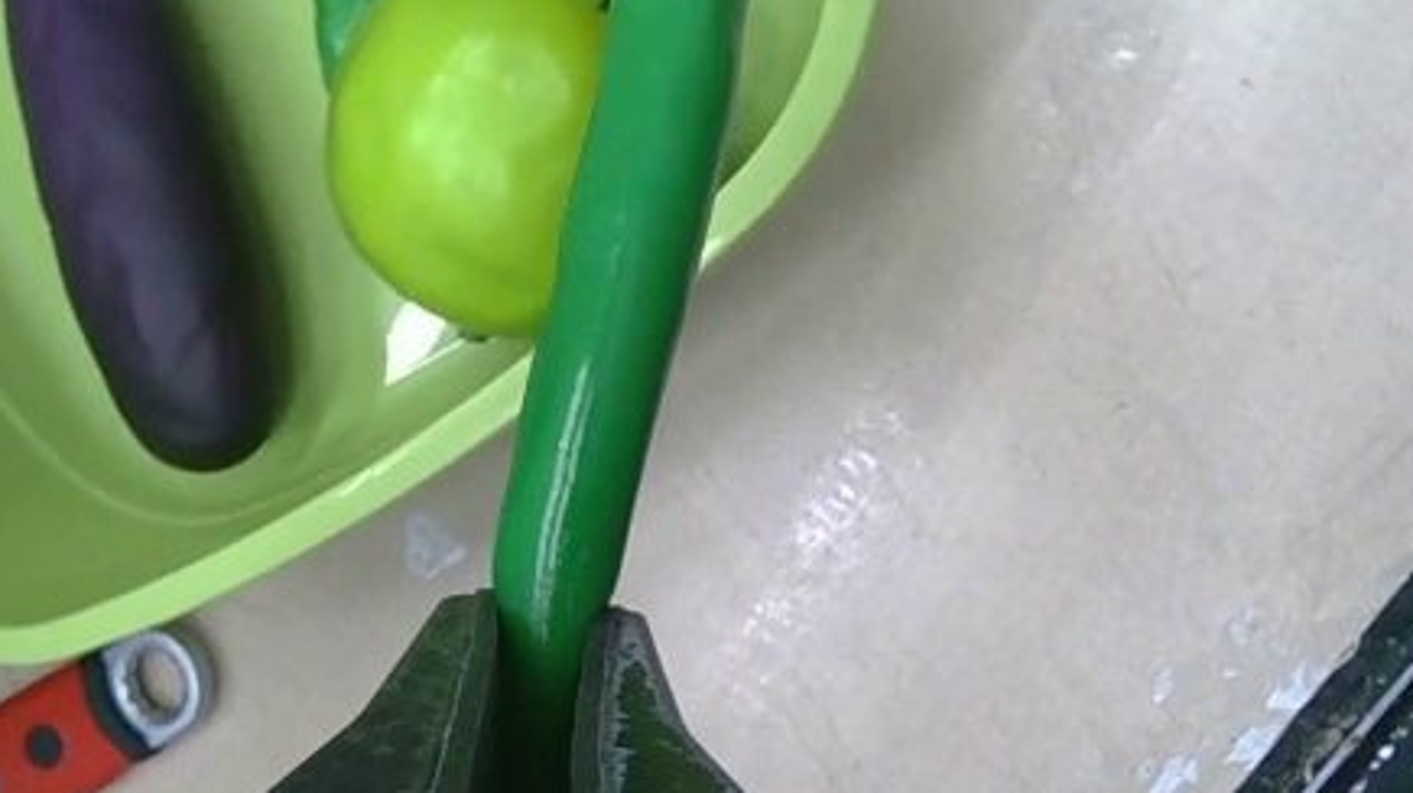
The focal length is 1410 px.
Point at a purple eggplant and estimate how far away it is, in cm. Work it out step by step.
Position in the image: (151, 232)
Endpoints: (24, 114), (194, 57)
Size in pixels = sqrt((194 - 24)^2 + (114 - 57)^2) = 179 px
Real size: about 4.0 cm
Distance = focal length * real size / size in pixels = 1410 * 4.0 / 179 = 31.5 cm
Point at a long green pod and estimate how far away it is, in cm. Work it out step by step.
Position in the image: (648, 173)
Endpoints: (560, 253), (691, 275)
Size in pixels = sqrt((691 - 560)^2 + (275 - 253)^2) = 133 px
Real size: about 1.2 cm
Distance = focal length * real size / size in pixels = 1410 * 1.2 / 133 = 12.7 cm
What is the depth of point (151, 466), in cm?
37.2
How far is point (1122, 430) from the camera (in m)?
0.292
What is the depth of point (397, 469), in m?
0.261
